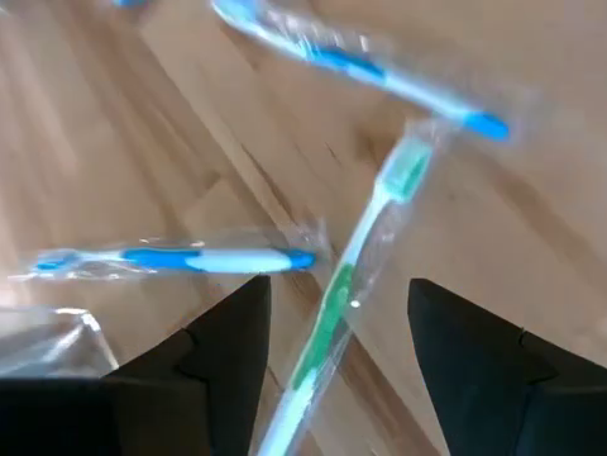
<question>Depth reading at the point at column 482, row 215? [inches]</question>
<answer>7.0 in</answer>
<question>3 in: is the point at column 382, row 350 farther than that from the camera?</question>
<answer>yep</answer>
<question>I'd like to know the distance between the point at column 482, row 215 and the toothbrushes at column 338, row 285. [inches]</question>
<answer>2.8 in</answer>
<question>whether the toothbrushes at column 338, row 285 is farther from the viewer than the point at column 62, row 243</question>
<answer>nope</answer>
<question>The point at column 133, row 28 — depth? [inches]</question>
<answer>11.5 in</answer>
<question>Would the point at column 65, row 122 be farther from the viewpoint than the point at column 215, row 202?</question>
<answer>yep</answer>
